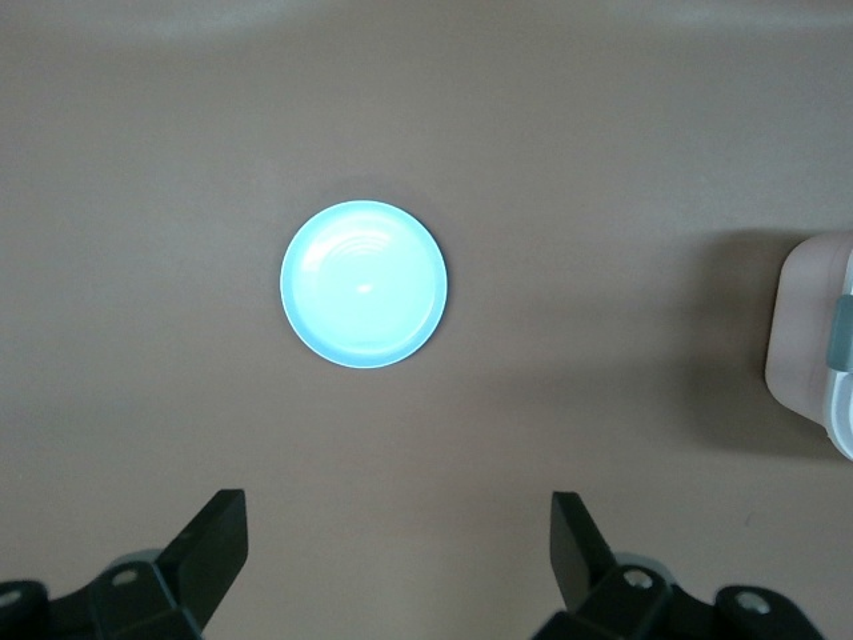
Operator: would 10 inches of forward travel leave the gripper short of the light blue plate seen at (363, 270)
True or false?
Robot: True.
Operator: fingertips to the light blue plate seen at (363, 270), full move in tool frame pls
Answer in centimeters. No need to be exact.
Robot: Move the gripper 7 centimeters to the left, 9 centimeters up and 43 centimeters forward.
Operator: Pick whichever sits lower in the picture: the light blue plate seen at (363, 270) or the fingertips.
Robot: The fingertips are lower in the picture.
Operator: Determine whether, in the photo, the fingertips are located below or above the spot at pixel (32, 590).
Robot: The fingertips appear above the spot at pixel (32, 590) in the photo.
